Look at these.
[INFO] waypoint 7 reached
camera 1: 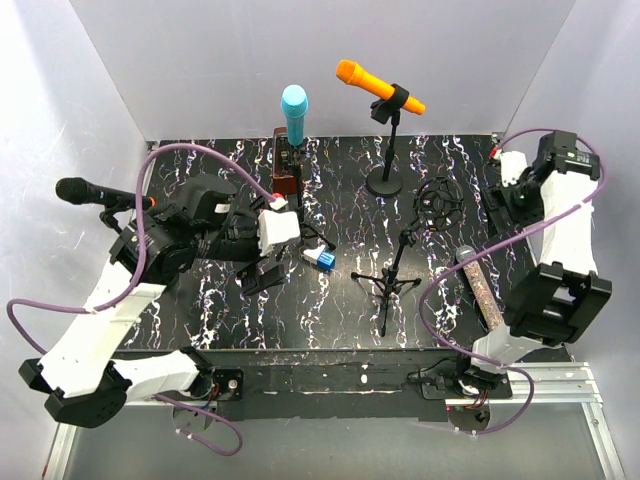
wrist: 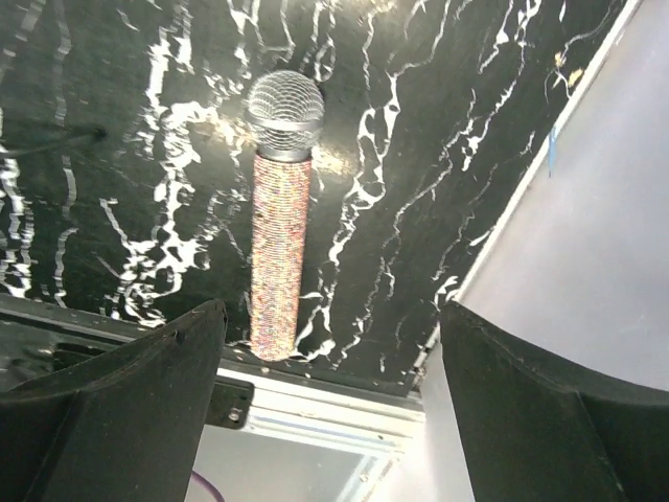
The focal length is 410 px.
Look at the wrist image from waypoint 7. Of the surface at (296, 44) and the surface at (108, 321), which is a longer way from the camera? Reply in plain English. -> For the surface at (296, 44) versus the surface at (108, 321), the deeper object is the surface at (108, 321).
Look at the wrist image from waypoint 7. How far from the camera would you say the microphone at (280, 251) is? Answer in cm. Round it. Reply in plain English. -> The camera depth at the microphone at (280, 251) is 31 cm.
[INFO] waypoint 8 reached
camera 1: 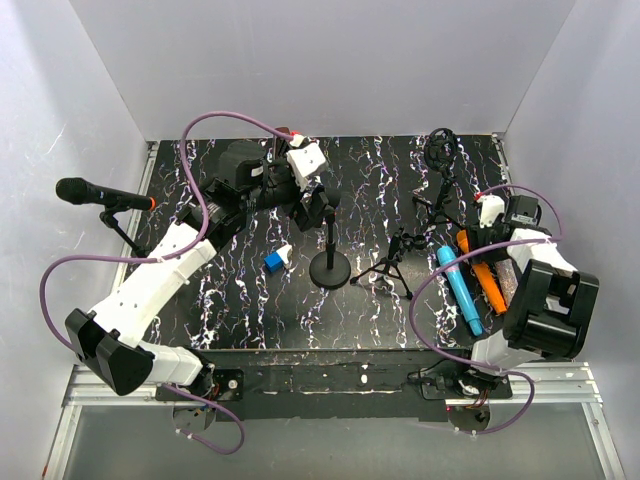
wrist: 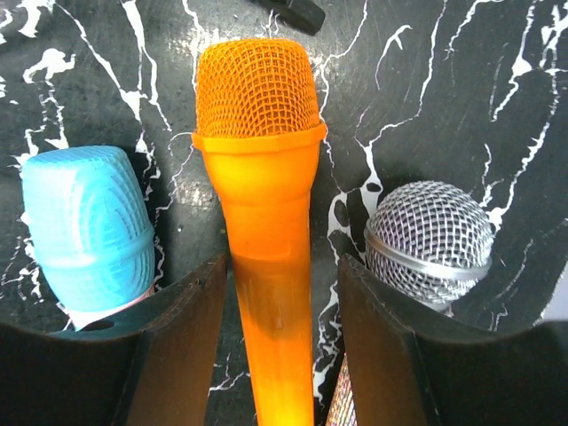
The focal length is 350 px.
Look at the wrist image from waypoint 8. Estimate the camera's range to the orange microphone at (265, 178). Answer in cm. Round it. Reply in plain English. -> The depth of the orange microphone at (265, 178) is 12 cm.
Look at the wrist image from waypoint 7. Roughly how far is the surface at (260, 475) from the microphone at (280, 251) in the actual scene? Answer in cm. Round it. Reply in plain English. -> The microphone at (280, 251) lies at a distance from the surface at (260, 475) of about 36 cm.
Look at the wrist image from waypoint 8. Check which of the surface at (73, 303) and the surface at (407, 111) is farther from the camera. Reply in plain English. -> Between the surface at (73, 303) and the surface at (407, 111), the one lying at greater depth is the surface at (407, 111).
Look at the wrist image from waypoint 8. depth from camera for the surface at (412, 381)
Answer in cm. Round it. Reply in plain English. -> The camera's distance to the surface at (412, 381) comes out to 6 cm.
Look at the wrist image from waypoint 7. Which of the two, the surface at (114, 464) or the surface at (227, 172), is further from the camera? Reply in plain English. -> Of the surface at (114, 464) and the surface at (227, 172), the one with the larger depth is the surface at (227, 172).
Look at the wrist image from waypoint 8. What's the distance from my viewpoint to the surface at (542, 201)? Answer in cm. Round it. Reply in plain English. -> From the lens, the surface at (542, 201) is about 18 cm away.
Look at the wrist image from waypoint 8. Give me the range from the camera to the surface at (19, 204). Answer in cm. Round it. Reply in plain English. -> Relative to the camera, the surface at (19, 204) sits at a depth of 16 cm.
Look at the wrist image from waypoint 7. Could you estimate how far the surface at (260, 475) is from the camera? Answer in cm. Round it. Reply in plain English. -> The surface at (260, 475) lies at roughly 52 cm from the camera.
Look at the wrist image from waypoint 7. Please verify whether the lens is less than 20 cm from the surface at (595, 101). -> no
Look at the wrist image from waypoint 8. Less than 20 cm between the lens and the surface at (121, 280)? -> yes
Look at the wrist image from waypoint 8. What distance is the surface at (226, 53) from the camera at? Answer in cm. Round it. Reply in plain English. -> Looking through the camera, the surface at (226, 53) is about 11 cm away.
